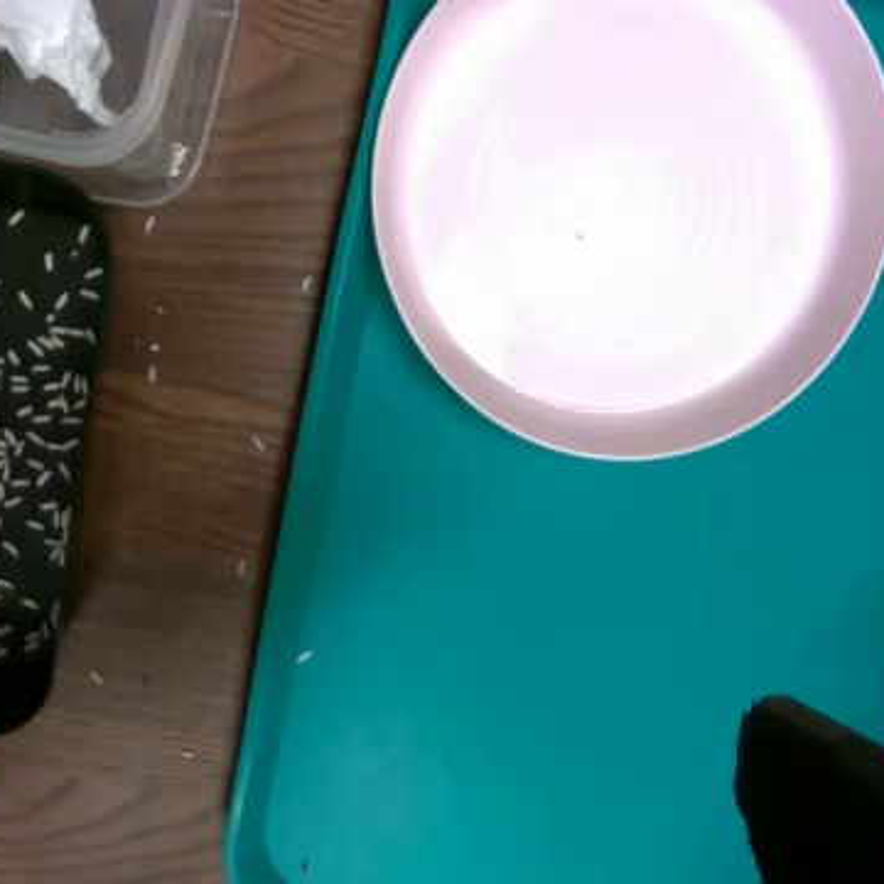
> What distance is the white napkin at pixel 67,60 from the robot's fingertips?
22.9 centimeters
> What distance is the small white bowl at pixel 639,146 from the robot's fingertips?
26.1 centimeters
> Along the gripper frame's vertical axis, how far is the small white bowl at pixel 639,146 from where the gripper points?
4.3 centimeters up
